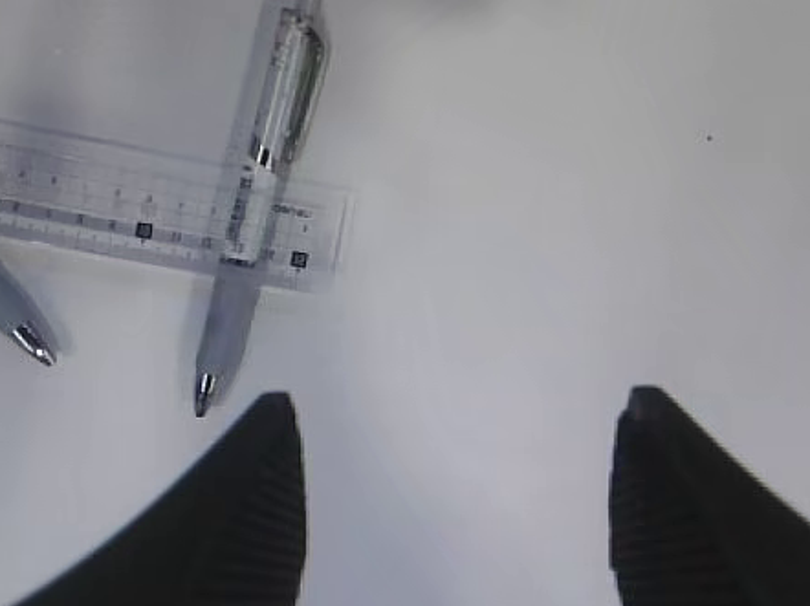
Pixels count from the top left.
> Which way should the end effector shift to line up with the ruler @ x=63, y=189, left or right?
The answer is left.
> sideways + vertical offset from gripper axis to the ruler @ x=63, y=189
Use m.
The in-plane displacement from the gripper axis to the ruler @ x=63, y=189 amounts to 0.122 metres to the left and 0.035 metres down.
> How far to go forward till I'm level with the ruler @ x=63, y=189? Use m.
0.171 metres along the approach axis.
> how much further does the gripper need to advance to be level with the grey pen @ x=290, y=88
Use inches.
That'd be 7.3 inches.
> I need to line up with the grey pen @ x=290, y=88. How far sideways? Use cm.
5.0 centimetres to the left to line up with the grey pen @ x=290, y=88.
